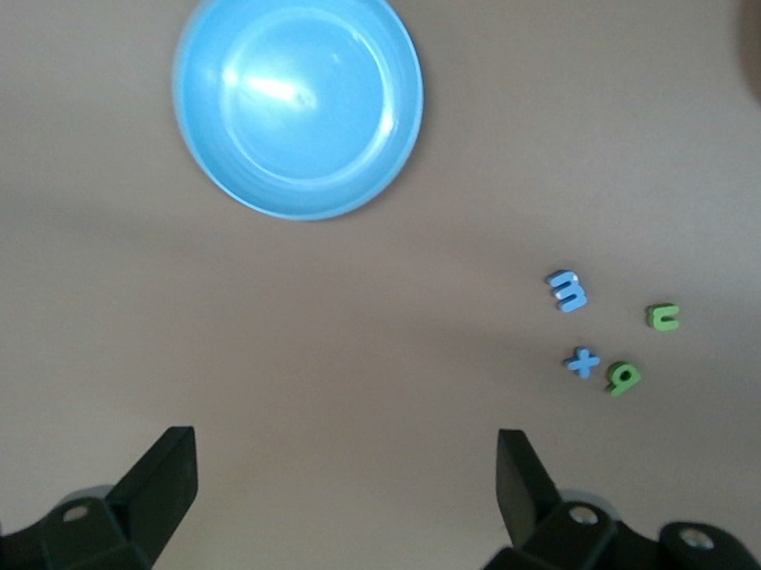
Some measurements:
Is the gripper to the left of the blue plate at pixel (299, 87) in the image?
no

The blue plate at pixel (299, 87) — depth? Reply in plain English.
Around 42.6 centimeters.

Which one, up or down in the camera frame, makes the tool point straight at the blue plate at pixel (299, 87)? Reply in plain English.
It's up.

